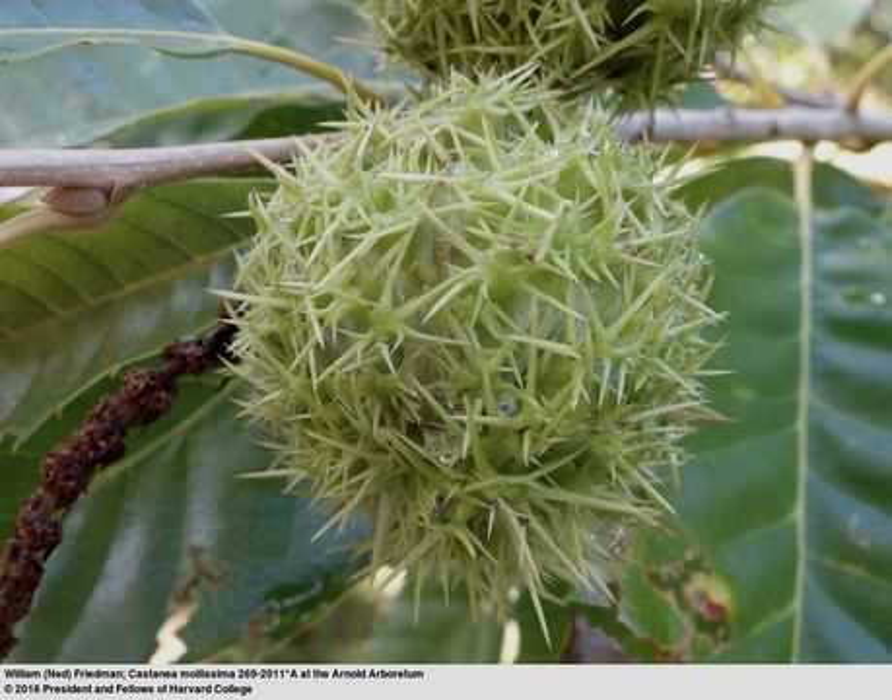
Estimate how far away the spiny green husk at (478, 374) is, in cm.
31.1
